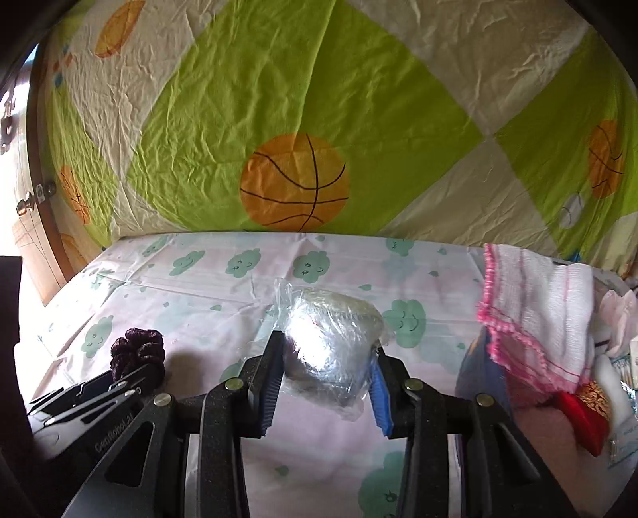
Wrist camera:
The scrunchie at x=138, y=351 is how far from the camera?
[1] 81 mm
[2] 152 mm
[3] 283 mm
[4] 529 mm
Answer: 2
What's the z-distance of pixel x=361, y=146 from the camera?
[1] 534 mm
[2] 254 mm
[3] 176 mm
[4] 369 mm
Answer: 2
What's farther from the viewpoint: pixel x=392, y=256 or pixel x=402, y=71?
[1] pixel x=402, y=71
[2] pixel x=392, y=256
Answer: 2
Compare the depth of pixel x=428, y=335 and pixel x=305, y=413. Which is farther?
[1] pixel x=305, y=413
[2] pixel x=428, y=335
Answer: 2
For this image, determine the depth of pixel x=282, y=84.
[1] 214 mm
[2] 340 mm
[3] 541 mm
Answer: 1
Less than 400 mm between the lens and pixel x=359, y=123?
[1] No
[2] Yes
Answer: 2
